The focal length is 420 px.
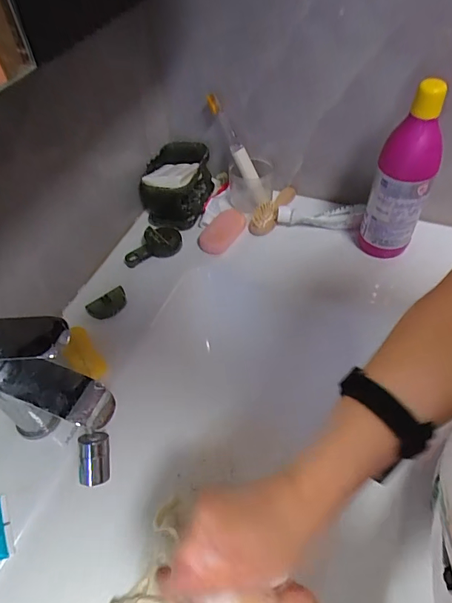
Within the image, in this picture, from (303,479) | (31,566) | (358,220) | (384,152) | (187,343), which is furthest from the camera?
(358,220)

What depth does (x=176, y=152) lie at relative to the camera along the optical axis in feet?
2.328

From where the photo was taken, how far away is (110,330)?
0.571 metres

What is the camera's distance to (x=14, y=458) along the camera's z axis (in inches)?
18.80

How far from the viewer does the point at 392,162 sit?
50.9 centimetres

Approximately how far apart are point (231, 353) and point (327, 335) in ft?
0.464

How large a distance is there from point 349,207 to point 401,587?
18.98 inches

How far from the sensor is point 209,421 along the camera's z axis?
0.583 metres

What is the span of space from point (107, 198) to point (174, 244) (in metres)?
0.137

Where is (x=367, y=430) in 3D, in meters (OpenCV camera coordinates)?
(0.106, 0.096, 0.312)

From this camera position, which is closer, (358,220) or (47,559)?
(47,559)

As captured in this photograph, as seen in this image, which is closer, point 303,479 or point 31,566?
point 303,479

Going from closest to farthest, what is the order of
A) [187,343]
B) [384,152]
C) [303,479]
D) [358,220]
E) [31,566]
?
1. [303,479]
2. [31,566]
3. [384,152]
4. [187,343]
5. [358,220]

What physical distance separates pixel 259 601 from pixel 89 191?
22.76 inches

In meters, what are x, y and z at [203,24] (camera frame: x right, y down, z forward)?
(-0.032, -0.393, 0.593)

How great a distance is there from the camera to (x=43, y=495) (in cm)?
49.0

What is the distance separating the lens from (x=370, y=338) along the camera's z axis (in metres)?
0.591

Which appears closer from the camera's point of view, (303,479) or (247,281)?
(303,479)

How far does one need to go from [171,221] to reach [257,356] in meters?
0.266

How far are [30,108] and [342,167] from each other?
1.726 ft

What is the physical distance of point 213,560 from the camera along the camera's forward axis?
0.283 metres

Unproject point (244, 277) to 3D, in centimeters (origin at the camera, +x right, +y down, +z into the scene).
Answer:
(2.8, -3.7, 63.5)

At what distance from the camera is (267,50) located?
2.435ft
